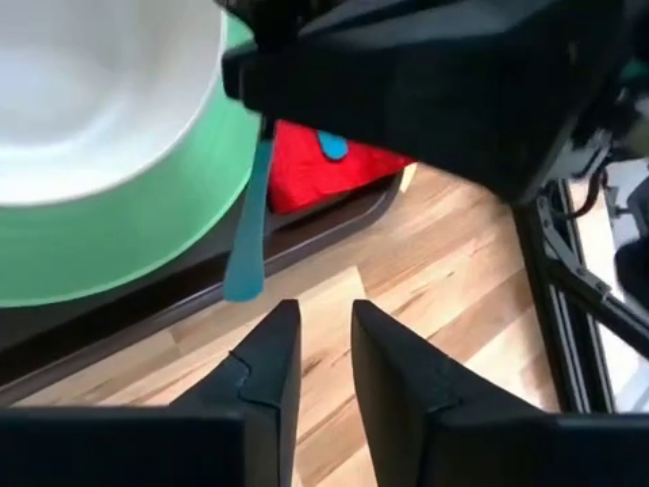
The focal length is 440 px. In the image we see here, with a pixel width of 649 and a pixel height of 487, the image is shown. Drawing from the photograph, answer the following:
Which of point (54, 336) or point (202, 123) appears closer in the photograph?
point (54, 336)

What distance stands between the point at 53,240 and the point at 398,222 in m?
0.249

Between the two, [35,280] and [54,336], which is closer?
[35,280]

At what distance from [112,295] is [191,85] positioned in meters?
0.119

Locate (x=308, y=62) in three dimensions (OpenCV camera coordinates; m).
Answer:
(-0.004, -0.045, 0.109)

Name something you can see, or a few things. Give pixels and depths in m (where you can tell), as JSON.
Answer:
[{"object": "bench", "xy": [437, 257], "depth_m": 0.390}, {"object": "tray", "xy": [58, 344], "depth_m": 0.208}, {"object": "teal utensil", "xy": [248, 222]}, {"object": "green plate", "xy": [58, 264], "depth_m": 0.196}]

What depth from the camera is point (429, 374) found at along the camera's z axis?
0.070 m

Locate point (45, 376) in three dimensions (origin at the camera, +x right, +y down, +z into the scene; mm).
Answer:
(-132, 63, 196)

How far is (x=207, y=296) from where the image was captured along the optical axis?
243 millimetres

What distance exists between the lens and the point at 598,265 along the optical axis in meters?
0.467

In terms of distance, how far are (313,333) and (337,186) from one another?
105mm

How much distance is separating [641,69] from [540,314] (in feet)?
1.371

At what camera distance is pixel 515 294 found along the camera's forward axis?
45.9cm

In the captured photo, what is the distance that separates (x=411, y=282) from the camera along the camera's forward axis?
371mm

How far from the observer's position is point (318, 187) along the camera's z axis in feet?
0.945

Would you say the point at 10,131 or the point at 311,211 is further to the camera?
the point at 311,211

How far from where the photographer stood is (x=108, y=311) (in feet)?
0.740

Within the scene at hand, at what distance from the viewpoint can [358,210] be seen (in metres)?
0.309
